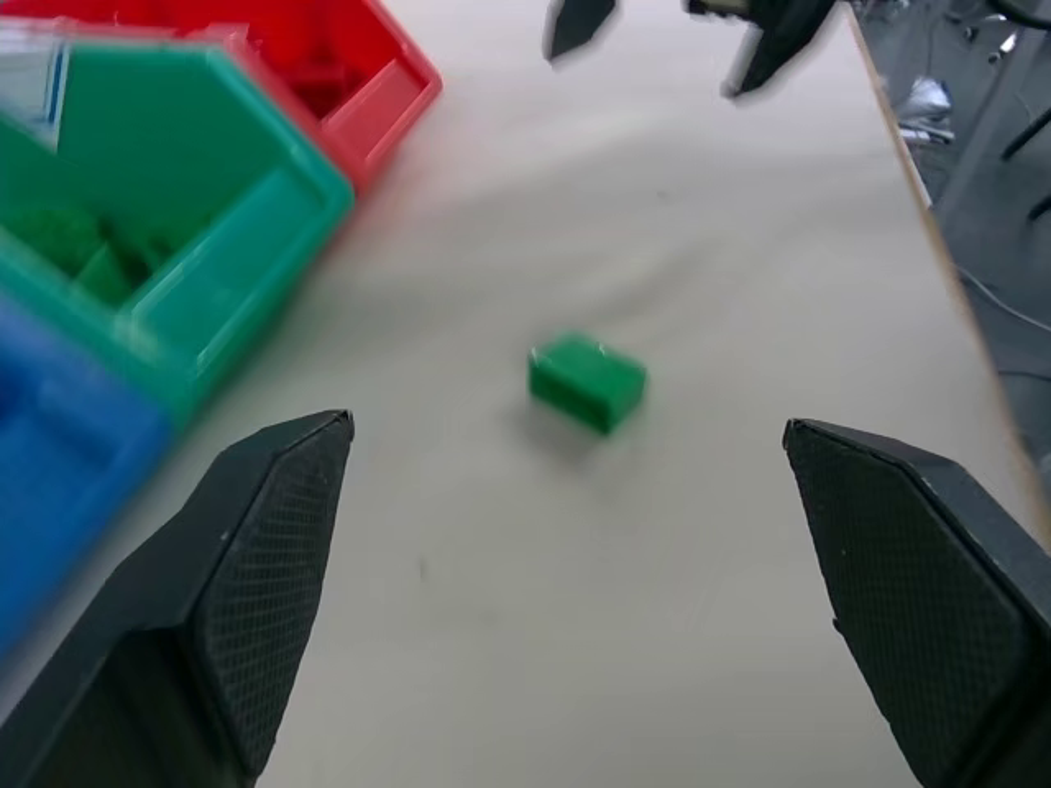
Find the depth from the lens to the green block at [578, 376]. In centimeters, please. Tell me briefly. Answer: 19.7cm from the camera.
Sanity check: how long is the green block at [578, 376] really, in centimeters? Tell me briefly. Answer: That's around 3.7cm.
